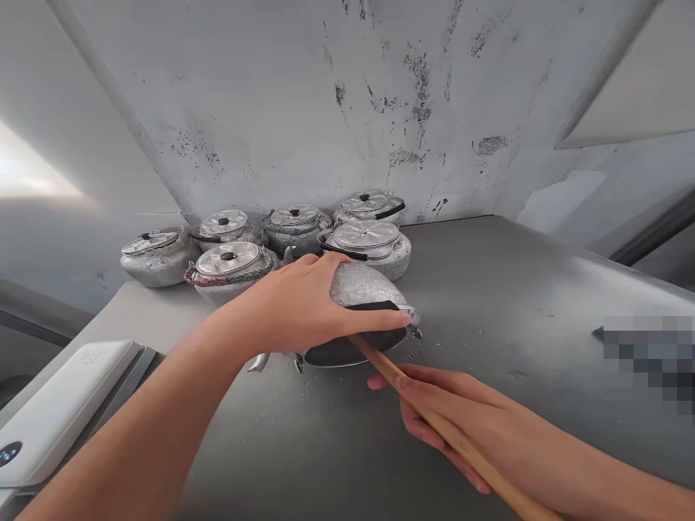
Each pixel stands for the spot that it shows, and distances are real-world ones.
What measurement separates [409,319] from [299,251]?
0.304 m

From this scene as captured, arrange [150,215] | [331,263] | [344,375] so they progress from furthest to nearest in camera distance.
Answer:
[150,215]
[344,375]
[331,263]

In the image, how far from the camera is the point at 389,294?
0.223 meters

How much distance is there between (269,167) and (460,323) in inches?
19.45

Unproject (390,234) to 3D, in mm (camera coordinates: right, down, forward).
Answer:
(63, -53, 359)

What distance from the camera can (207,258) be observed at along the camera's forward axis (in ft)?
1.101

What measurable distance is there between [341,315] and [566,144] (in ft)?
2.304

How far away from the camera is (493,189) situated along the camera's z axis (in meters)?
0.608

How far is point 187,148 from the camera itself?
0.391 m

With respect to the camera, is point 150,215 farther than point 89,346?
Yes

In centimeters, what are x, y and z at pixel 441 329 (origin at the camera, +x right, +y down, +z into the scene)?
(12.1, 12.2, 32.4)

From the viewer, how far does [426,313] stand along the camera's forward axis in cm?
34.6

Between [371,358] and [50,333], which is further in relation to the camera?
[50,333]

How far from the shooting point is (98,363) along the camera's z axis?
0.224 metres

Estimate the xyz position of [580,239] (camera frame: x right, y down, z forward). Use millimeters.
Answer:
(645, -78, 747)

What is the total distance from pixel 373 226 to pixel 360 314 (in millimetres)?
247

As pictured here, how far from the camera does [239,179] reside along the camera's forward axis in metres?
0.456

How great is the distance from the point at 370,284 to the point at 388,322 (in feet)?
0.179

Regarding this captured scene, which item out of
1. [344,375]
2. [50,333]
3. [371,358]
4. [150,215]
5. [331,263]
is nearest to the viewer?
[331,263]

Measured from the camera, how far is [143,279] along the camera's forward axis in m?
0.389

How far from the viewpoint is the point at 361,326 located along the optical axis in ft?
0.541

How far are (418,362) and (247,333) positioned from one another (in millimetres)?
233
